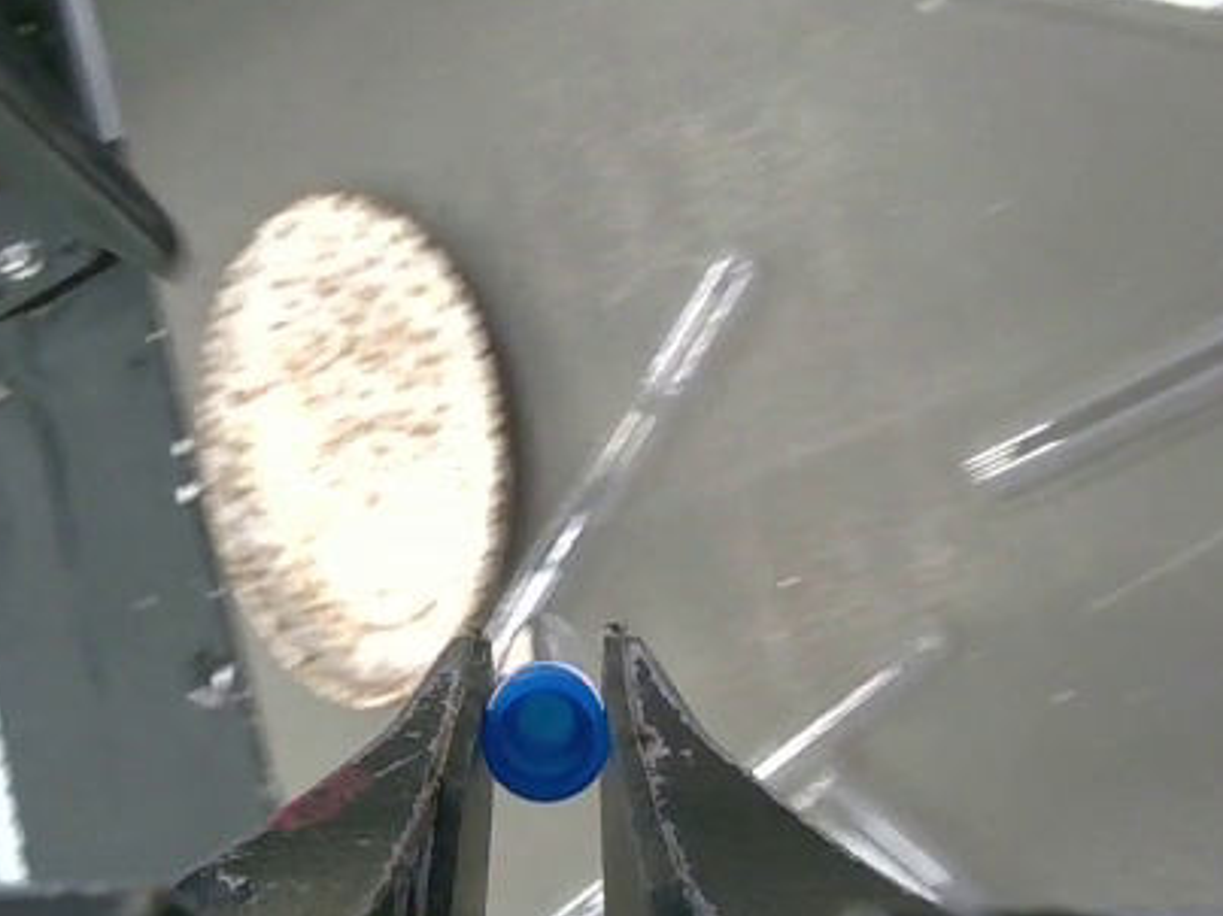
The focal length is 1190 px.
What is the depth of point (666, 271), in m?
0.36
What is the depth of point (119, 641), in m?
0.43
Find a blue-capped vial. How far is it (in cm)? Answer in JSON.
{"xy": [544, 732], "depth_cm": 13.1}
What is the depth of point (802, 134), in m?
0.35
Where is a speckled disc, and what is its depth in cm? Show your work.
Location: (350, 386)
Edge pixels: (317, 197), (389, 701)
Apparent size = √((389 − 317)² + (701 − 197)²) = 509 px
Real size ≈ 17.2 cm
Distance from the camera = focal length × real size / apparent size = 1190 × 17.2 / 509 = 40.2 cm
